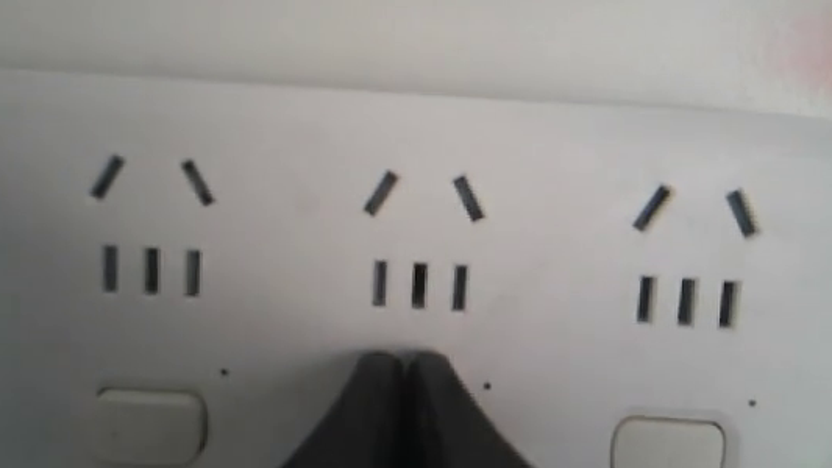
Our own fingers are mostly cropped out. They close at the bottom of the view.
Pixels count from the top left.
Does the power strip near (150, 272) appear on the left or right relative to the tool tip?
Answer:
left
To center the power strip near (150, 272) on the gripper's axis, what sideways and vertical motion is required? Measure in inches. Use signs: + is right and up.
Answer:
(-1.5, 1.0)
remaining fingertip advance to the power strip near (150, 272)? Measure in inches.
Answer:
0.4
